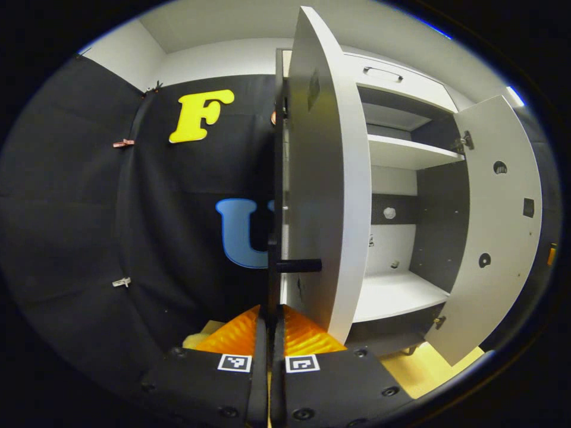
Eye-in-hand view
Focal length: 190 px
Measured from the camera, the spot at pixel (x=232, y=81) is 18.0 cm away.
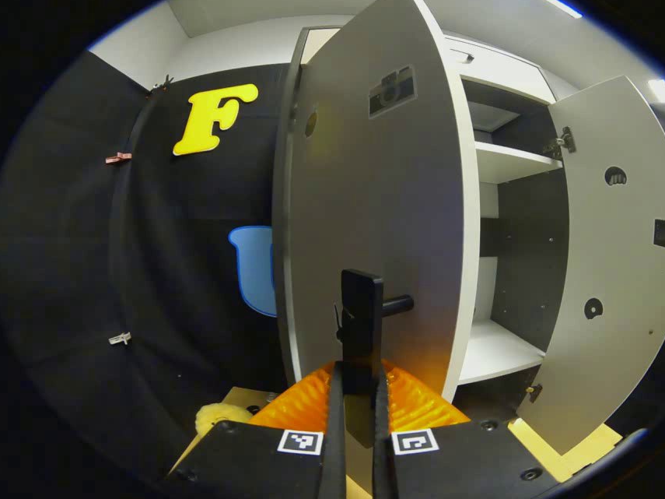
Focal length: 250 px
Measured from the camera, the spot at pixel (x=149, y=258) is 51.1 cm away.
